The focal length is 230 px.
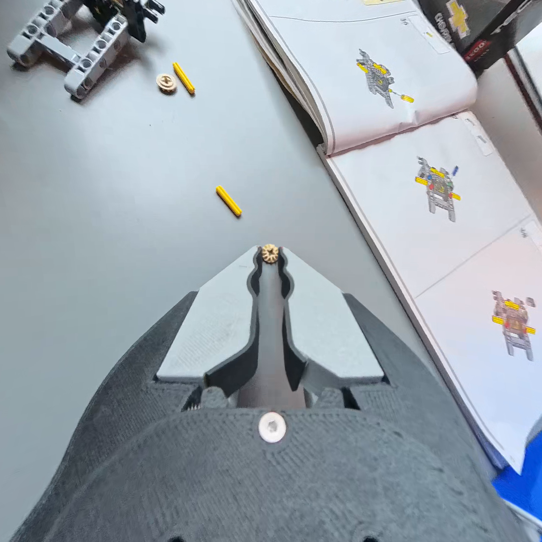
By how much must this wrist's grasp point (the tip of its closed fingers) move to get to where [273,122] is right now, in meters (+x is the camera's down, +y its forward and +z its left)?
(-0.101, 0.023, -0.002)

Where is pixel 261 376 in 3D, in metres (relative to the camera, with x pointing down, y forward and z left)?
(0.064, 0.139, 0.006)

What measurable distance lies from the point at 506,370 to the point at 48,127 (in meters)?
0.363

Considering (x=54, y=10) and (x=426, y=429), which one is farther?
(x=54, y=10)

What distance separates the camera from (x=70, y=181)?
13.2 centimetres

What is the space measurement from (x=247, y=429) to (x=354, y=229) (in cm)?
16.0

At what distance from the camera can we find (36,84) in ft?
0.449

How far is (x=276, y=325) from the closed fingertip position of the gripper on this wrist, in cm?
5.0

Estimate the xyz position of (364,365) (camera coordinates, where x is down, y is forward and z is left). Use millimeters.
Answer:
(28, 67, -28)

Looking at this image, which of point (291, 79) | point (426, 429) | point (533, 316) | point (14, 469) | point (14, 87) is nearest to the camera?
point (426, 429)

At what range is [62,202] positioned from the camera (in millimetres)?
129

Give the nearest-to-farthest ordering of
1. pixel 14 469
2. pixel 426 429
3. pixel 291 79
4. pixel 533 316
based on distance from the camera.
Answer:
pixel 426 429
pixel 14 469
pixel 291 79
pixel 533 316

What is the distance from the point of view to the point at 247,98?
174mm

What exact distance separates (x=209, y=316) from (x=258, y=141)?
143 mm

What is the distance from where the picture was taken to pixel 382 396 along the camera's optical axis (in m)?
0.060

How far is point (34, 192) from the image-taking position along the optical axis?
126mm

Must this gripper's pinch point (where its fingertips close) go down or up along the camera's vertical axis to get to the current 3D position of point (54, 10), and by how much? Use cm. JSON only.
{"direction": "up", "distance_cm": 14.3}

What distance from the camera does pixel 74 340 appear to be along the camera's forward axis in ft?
0.390

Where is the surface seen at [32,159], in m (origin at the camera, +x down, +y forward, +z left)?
(-0.063, 0.129, 0.135)

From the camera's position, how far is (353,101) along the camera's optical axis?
180 millimetres

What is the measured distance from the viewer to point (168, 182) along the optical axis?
0.147 metres

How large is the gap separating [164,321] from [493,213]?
28.9cm

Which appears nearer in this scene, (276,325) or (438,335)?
(276,325)

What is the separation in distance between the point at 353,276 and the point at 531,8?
29.0 cm

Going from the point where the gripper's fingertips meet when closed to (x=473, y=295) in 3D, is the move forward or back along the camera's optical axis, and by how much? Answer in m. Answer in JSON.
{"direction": "forward", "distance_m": 0.036}

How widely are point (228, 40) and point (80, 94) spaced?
0.387 feet

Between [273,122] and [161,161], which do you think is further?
[273,122]
